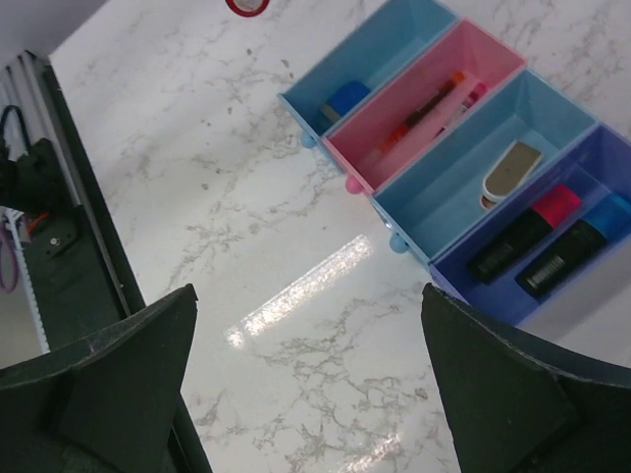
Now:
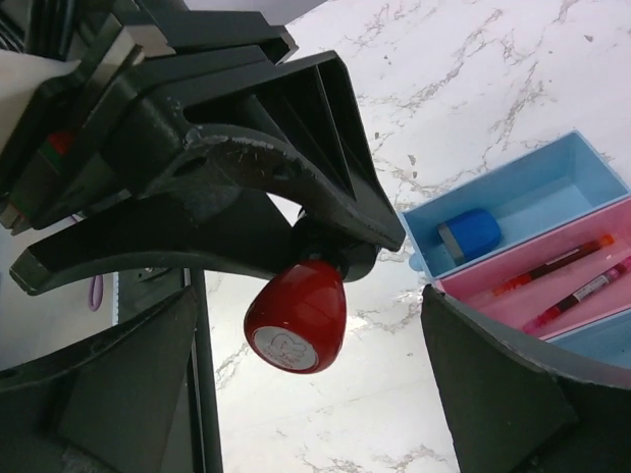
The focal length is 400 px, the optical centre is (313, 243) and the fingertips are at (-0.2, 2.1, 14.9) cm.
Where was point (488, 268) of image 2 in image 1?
[365, 118]
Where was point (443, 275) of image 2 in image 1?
[328, 132]
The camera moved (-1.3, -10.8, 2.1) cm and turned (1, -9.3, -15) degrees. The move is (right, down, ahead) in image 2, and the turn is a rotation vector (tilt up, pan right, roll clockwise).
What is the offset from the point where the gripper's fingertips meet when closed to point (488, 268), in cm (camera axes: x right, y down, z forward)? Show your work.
Same point in image 1: (365, 118)
Lens distortion: small
Without the rotation = (365, 118) rotated by (-1, 9.3, 15) degrees = (463, 148)
Disparity in y = 148 - 268 = -120 px
Pixels from centre = 148 - 243 = -95 px
Depth = (focal length * move down - pixels from centre * move ahead) / disparity = (400 * (-10.8) - (-95) * 2.1) / (-120) = (-4320 - (-199.5)) / (-120) = -4120.5 / (-120) = 34.3 cm
Right of the camera = (x - centre x) * depth / focal length = (488 - 313) * 34.3 / 400 = 15.0 cm
Down from the camera = (y - centre y) * depth / focal length = (268 - 243) * 34.3 / 400 = 2.1 cm
Offset = (right, down, depth) - fingertips = (15.0, 2.1, 34.3) - (-0.2, 2.1, 14.9) = (15.2, 0.0, 19.4) cm
Between the fingers? no
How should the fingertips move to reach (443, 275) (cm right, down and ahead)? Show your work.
Same point in image 1: (328, 132)
Lens distortion: small
Without the rotation = (328, 132) rotated by (-1, 9.3, 15) degrees = (421, 153)
Disparity in y = 153 - 275 = -122 px
Pixels from centre = 153 - 243 = -90 px
Depth = (focal length * move down - pixels from centre * move ahead) / disparity = (400 * (-10.8) - (-90) * 2.1) / (-122) = (-4320 - (-189)) / (-122) = -4131 / (-122) = 33.9 cm
Right of the camera = (x - centre x) * depth / focal length = (443 - 313) * 33.9 / 400 = 11.0 cm
Down from the camera = (y - centre y) * depth / focal length = (275 - 243) * 33.9 / 400 = 2.7 cm
Offset = (right, down, depth) - fingertips = (11.0, 2.7, 33.9) - (-0.2, 2.1, 14.9) = (11.2, 0.6, 19.0) cm
Between the fingers? no
